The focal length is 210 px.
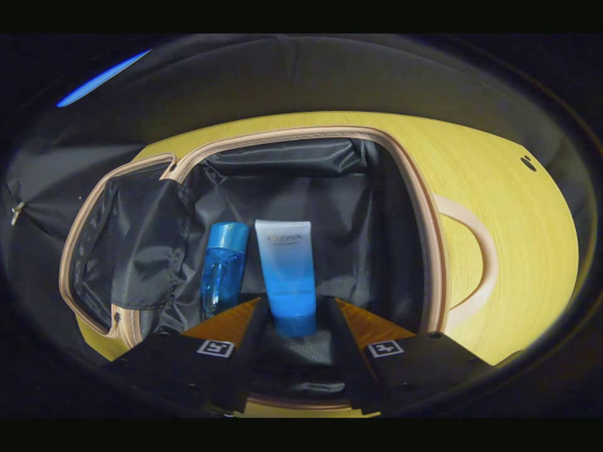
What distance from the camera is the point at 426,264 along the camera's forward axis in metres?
0.100

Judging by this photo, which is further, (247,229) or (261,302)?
(247,229)

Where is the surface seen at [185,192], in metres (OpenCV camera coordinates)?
(-0.127, -0.043, 0.191)

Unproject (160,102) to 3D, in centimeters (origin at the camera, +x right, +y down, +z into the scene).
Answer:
(-25.9, -26.9, 23.1)

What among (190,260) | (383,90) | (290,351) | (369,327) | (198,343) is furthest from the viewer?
(383,90)

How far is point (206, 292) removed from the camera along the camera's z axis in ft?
0.497

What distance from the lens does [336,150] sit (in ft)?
0.630

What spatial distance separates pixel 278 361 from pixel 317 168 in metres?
0.212

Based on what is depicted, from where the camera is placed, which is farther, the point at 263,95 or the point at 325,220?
the point at 263,95

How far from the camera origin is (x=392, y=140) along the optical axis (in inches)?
6.02

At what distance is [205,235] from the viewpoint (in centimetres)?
19.6

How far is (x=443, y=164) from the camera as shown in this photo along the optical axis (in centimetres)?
22.7

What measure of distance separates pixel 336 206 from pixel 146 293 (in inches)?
8.22

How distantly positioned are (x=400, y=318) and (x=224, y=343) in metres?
0.110

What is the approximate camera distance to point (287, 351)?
0.129m

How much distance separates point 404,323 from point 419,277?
3.6 cm

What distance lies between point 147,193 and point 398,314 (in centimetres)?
26.4

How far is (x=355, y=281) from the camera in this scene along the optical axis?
15.6cm

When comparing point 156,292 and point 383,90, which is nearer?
point 156,292

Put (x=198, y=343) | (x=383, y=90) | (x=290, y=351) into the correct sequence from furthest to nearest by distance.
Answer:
(x=383, y=90) → (x=290, y=351) → (x=198, y=343)

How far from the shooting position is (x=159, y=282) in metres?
0.150

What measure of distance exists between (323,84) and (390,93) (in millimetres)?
129

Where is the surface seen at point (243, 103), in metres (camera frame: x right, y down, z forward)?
(-0.118, -0.293, 0.333)
